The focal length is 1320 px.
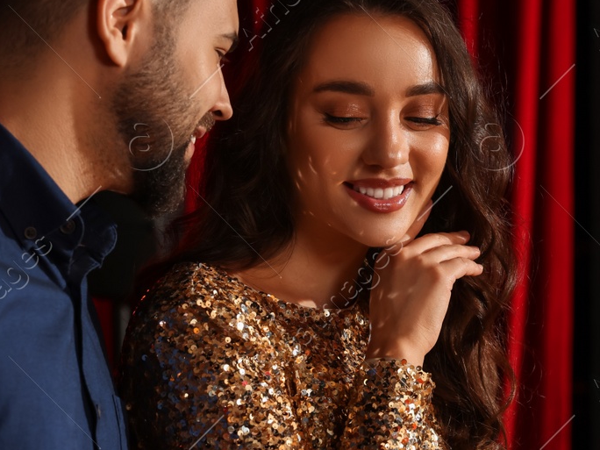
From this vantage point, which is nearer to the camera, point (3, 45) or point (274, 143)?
point (3, 45)

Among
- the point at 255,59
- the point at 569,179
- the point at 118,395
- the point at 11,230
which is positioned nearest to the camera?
the point at 11,230

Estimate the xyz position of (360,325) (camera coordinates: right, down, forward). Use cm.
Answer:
(9, 15, 197)

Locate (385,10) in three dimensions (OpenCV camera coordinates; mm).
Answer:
(126, -315, 1972)

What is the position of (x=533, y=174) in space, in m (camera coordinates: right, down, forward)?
(0.65, -0.14, 3.68)

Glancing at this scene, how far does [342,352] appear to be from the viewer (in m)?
1.91

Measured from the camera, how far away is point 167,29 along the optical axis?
5.42 feet

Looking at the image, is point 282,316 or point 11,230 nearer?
point 11,230

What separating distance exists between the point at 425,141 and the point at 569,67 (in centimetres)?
186

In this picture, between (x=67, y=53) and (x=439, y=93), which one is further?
(x=439, y=93)

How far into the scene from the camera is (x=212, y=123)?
5.98ft

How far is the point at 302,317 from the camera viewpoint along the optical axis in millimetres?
1915

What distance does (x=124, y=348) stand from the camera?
5.94 feet

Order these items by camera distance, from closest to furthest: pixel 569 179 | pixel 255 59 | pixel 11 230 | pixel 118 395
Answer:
pixel 11 230 < pixel 118 395 < pixel 255 59 < pixel 569 179

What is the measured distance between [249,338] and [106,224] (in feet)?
1.08

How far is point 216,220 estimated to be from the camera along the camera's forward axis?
201 centimetres

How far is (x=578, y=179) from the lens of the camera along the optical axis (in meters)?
3.80

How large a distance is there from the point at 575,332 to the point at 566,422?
300mm

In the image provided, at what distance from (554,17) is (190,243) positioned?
1.96 m

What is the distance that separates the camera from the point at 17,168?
1.47 m

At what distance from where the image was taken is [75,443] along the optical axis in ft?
4.58

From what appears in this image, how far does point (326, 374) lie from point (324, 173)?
0.95ft

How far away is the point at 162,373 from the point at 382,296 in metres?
0.34
